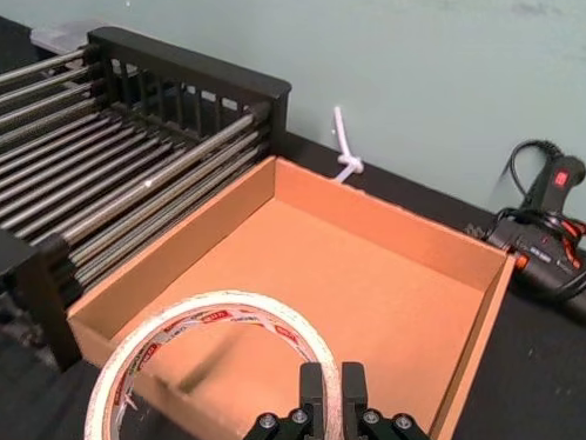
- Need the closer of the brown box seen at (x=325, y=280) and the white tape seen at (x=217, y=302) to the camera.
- The white tape
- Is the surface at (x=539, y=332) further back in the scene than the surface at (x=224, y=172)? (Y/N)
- N
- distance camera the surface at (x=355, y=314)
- 30.8 cm
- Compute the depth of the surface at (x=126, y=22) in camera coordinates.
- 57.8 cm
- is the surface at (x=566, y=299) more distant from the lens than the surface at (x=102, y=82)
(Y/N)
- N
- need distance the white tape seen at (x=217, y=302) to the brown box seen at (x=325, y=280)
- 15.0 cm
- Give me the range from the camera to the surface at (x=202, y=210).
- 32.3 cm
